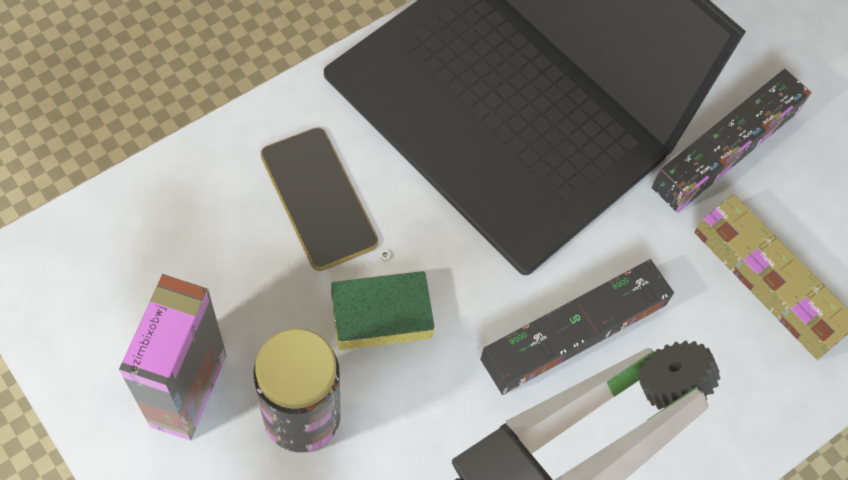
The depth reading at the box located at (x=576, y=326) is one hundred nineteen centimetres.
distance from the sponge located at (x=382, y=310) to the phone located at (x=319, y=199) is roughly fifteen centimetres
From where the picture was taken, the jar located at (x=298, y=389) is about one hundred three centimetres away.
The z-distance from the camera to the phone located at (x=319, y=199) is one hundred twenty-six centimetres.
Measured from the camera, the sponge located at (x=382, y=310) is one hundred nineteen centimetres away.
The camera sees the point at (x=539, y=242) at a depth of one hundred twenty-five centimetres.
